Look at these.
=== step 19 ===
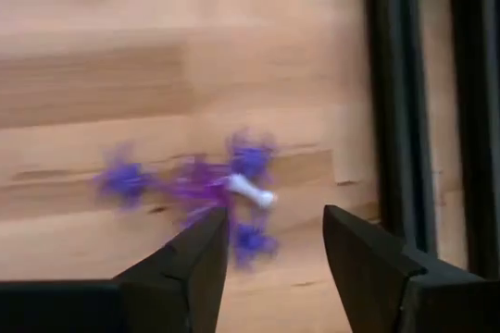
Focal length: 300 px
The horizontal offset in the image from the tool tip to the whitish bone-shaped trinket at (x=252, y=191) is 1.0 centimeters to the left.
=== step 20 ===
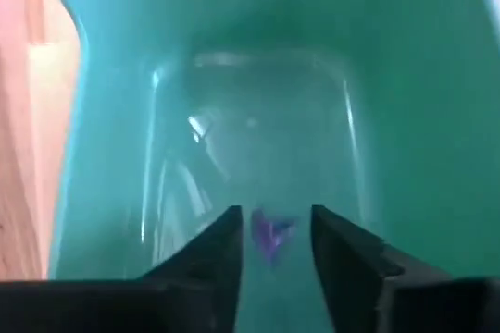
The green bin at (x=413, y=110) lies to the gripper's right.
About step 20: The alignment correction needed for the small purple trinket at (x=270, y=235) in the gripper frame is 0.1 centimeters to the left and 2.7 centimeters down.
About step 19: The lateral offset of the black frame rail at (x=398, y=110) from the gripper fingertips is 6.6 centimeters to the right.
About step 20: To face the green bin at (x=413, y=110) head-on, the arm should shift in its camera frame up.
